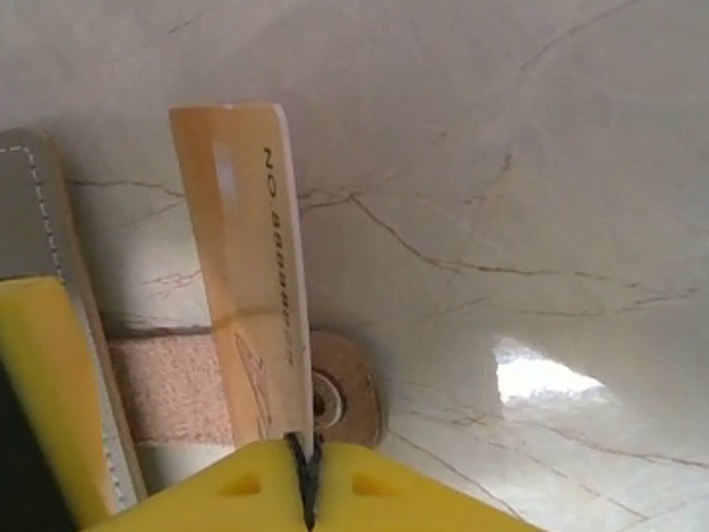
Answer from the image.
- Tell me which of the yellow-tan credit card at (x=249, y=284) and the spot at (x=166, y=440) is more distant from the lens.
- The farther one is the spot at (x=166, y=440).
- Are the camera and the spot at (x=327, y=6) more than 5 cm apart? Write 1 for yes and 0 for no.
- 1
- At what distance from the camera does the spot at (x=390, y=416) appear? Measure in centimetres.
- Roughly 12.7 cm from the viewpoint.
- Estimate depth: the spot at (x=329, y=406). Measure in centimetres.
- It's about 12.5 cm away.
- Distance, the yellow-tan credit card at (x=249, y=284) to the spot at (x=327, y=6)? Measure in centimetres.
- roughly 4.2 cm
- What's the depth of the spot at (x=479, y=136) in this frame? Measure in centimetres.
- Around 10.6 cm.
